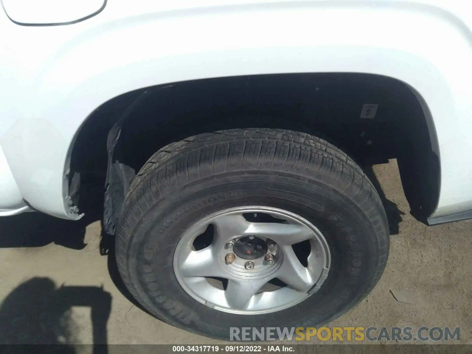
Before I do anything, I need to know how wide the tire is.
1: 2.3 ft 2: 3.6 ft
Answer: 1
how long is the scuffed wheel rim
1: 1.5 ft 2: 0.7 ft
Answer: 1
Which is the closer of the two, the scuffed wheel rim or the tire?
1: the scuffed wheel rim 2: the tire
Answer: 2
